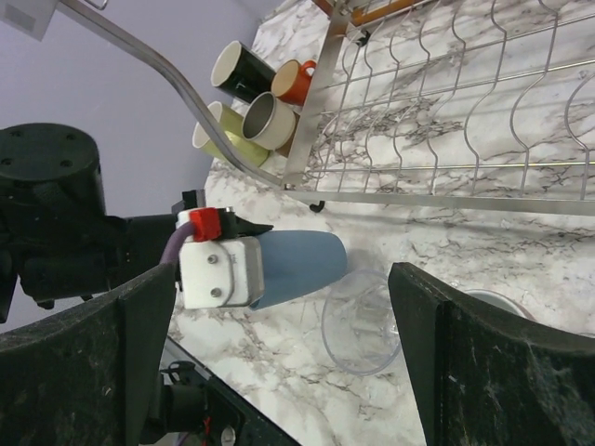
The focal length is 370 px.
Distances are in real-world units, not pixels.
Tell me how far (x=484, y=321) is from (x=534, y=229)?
10.64 inches

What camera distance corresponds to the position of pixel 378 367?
1.200 ft

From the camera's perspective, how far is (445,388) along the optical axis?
96 millimetres

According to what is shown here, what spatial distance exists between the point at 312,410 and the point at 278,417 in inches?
2.29

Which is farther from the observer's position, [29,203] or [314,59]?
[314,59]

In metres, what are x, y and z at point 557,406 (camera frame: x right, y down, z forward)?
(0.041, 0.029, 0.057)

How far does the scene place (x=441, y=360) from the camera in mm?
98

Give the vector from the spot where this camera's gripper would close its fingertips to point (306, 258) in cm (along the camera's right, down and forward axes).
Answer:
(1.4, 1.4, 20.2)

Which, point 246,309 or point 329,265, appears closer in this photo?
point 329,265

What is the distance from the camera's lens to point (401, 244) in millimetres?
392

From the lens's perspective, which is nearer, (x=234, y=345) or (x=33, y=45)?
(x=234, y=345)

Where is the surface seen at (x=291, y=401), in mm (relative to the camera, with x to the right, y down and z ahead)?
(-9, 212, 436)

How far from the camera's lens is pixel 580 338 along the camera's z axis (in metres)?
0.07

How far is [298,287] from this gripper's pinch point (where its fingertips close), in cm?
20.7

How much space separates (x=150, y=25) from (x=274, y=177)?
1.690ft

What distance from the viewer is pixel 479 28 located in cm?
40.4

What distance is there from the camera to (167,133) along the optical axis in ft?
2.50

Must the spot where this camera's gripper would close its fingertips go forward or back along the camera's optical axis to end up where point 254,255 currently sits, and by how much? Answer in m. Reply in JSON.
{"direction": "forward", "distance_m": 0.074}

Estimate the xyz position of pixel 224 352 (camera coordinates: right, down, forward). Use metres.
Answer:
(-0.114, 0.196, 0.558)

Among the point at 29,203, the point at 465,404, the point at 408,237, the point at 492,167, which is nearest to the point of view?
the point at 465,404

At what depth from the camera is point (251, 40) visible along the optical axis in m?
0.87

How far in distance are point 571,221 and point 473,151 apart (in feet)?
0.37

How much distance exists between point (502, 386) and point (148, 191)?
767 mm

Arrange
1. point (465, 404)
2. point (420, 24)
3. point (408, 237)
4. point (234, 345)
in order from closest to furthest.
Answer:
1. point (465, 404)
2. point (408, 237)
3. point (420, 24)
4. point (234, 345)

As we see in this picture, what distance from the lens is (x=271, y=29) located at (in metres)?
0.78

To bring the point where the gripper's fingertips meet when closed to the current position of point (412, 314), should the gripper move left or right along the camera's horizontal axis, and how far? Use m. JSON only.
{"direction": "right", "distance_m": 0.045}

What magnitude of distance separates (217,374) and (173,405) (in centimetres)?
7.6
